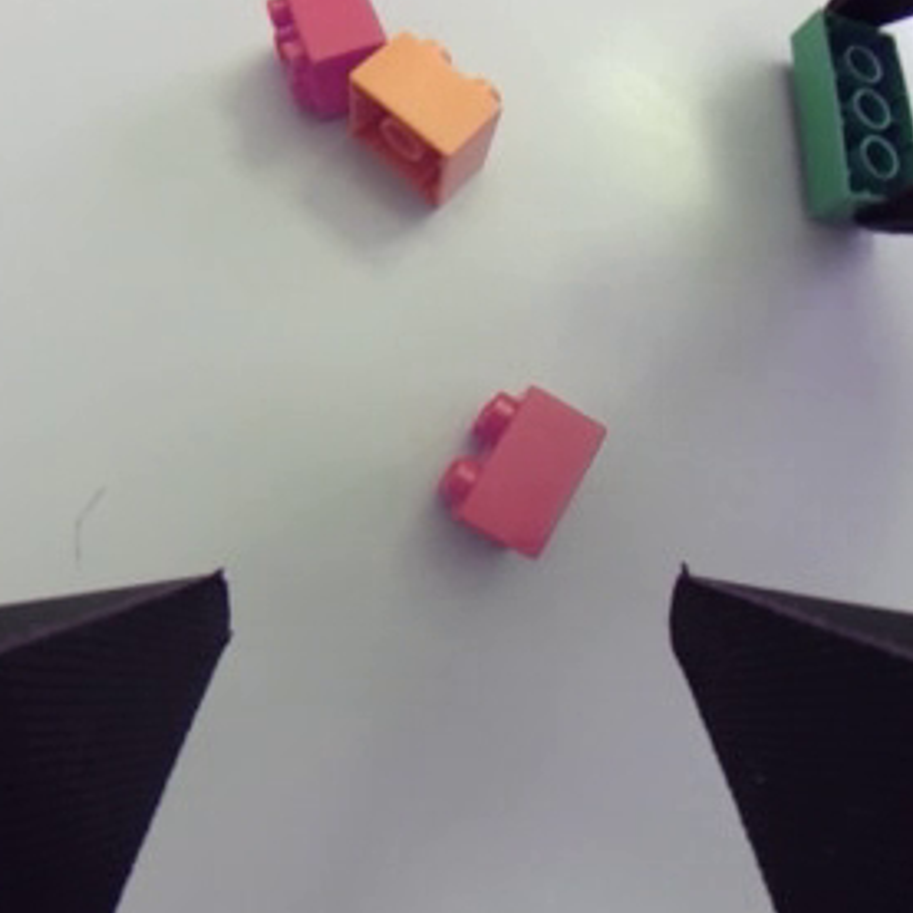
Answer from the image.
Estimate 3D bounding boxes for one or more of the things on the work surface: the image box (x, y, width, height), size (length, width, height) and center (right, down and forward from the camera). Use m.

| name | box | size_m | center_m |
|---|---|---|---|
| red toy brick | [442, 386, 164, 171] | [0.031, 0.024, 0.031] | [0.012, 0.003, 0.168] |
| orange toy brick | [349, 33, 152, 171] | [0.034, 0.023, 0.031] | [-0.008, -0.080, 0.170] |

